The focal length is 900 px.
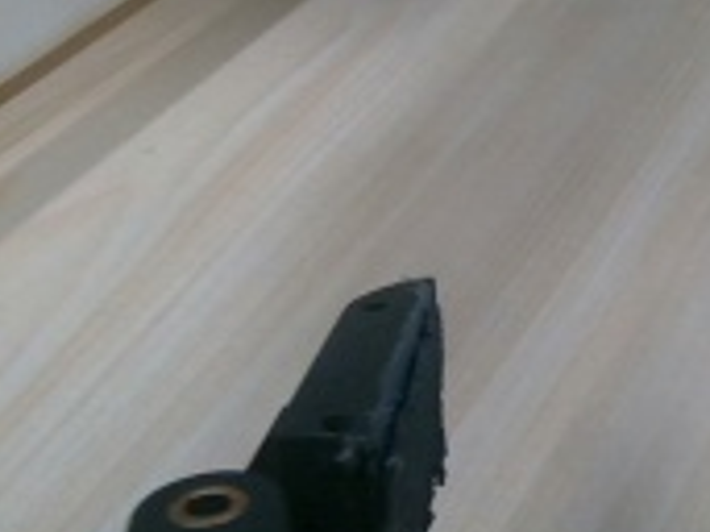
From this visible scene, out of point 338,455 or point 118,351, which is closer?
point 338,455

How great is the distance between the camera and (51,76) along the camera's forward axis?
0.750ft

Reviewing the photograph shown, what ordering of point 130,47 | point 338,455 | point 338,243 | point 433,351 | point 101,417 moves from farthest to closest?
point 130,47
point 338,243
point 101,417
point 433,351
point 338,455

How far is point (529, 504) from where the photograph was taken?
0.155 m

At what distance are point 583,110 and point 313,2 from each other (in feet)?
0.252

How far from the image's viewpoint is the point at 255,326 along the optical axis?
18.3 cm

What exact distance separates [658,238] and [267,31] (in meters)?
0.111

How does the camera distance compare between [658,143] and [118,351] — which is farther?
[658,143]

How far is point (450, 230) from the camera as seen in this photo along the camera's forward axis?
0.634 ft

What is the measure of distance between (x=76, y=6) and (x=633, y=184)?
0.433 feet

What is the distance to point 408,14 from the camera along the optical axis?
0.237 metres

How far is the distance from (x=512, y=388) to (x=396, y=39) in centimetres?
10.3

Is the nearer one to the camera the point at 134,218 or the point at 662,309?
the point at 662,309

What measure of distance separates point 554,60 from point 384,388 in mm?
163

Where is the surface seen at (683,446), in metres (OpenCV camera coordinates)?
(0.061, 0.034, 0.159)

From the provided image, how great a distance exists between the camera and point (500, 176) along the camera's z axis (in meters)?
0.202

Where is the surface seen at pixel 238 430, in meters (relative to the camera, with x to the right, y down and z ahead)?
(-0.020, 0.030, 0.169)

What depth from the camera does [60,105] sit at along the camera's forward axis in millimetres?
223

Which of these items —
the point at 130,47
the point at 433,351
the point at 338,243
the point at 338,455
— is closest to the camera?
the point at 338,455

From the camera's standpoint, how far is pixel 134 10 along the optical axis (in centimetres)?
24.2

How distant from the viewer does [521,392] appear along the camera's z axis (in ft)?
0.553

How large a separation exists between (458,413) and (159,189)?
83mm

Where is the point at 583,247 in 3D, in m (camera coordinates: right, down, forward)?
(0.049, -0.004, 0.188)
